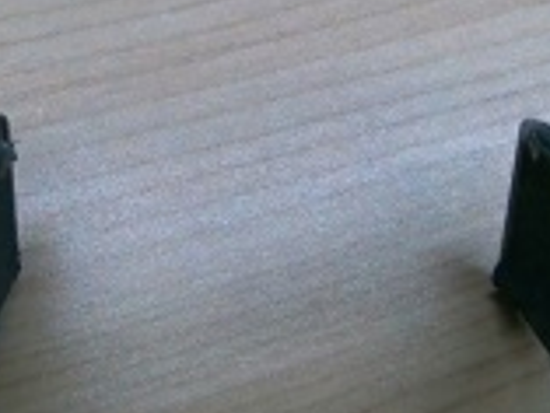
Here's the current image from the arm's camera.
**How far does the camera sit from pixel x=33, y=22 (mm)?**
Around 126 millimetres

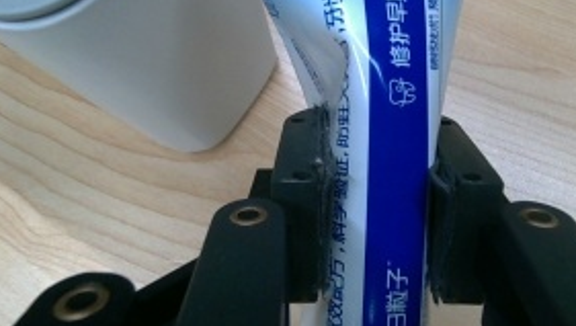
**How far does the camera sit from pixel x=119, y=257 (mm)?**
Around 198 millimetres

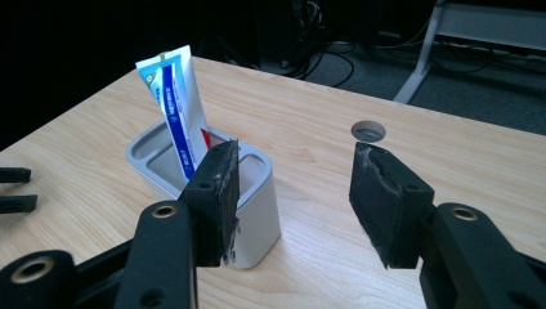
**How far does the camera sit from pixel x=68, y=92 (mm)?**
Around 783 millimetres

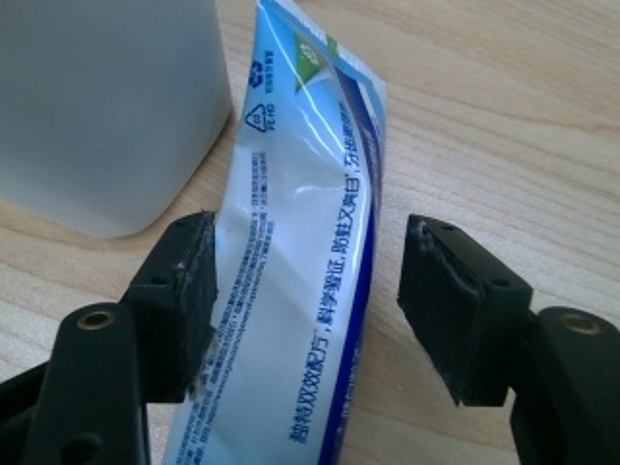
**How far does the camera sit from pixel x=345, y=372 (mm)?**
Around 93 millimetres

